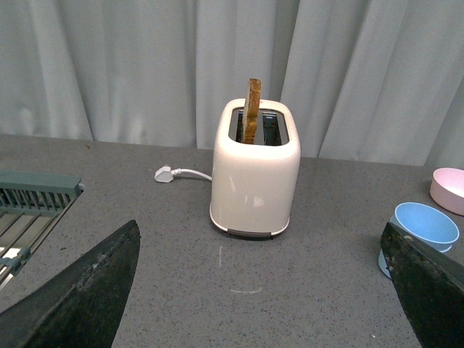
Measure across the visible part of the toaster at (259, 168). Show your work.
Physical span: about 12.2 cm
Opposite edges: (213, 165), (297, 171)
Span in pixels = sqrt((297 - 213)^2 + (171 - 165)^2) = 84 px
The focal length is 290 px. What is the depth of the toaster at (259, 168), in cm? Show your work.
Depth = focal length * physical span / span in pixels = 290 * 12.2 / 84 = 42.1 cm
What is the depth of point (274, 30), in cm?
57.1
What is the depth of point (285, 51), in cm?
60.0
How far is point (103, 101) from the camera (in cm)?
69.2
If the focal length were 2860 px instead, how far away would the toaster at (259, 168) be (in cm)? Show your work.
Depth = focal length * physical span / span in pixels = 2860 * 12.2 / 84 = 415.4 cm
